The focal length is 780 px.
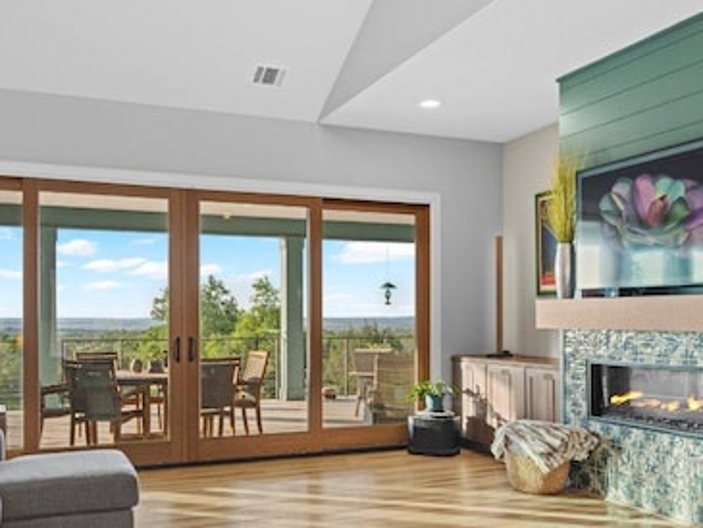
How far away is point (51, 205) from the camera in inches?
234

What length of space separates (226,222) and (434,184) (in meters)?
1.92

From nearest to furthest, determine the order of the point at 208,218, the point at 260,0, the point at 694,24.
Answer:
1. the point at 694,24
2. the point at 260,0
3. the point at 208,218

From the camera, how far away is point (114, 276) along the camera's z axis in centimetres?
611

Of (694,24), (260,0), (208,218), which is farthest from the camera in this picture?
(208,218)

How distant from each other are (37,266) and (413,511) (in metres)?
3.32

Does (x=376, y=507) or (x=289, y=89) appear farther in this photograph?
(x=289, y=89)

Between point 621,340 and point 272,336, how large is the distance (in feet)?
9.53

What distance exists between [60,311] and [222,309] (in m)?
1.25

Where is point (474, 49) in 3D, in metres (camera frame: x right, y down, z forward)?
(0.77, -1.33, 4.96)

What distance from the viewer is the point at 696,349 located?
434 cm

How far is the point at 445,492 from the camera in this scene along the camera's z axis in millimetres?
5204

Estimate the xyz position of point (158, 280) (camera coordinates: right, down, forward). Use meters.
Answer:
(-1.54, 0.14, 6.22)

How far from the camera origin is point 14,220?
19.2ft

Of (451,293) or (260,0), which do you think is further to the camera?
(451,293)

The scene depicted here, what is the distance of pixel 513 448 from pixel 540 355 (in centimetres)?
168

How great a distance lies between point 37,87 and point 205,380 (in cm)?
254

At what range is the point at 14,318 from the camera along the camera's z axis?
5789 millimetres

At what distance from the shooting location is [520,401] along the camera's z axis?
606 centimetres

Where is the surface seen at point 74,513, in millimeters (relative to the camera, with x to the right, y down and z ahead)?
(-1303, 1172, 3596)

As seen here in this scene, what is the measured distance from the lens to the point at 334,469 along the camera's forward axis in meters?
6.05

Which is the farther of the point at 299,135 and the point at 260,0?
the point at 299,135

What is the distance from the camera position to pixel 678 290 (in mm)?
4427
